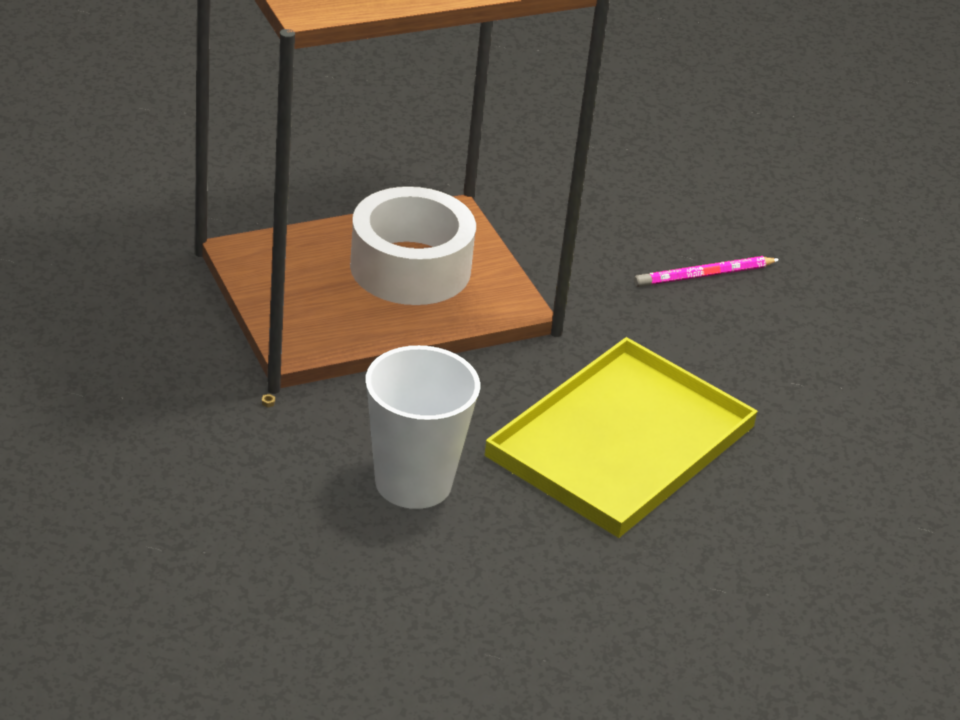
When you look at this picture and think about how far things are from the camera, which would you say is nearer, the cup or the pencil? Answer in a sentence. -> The cup and the pencil differ in depth, and the closer of them is the cup.
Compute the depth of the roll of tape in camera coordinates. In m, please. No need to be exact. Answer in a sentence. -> The depth of the roll of tape is 1.8 m.
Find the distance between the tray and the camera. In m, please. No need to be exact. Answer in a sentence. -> The tray appears at a camera distance of 1.8 m.
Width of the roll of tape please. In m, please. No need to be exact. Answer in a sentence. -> The true width of the roll of tape is 0.1 m.
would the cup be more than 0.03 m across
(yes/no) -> Yes
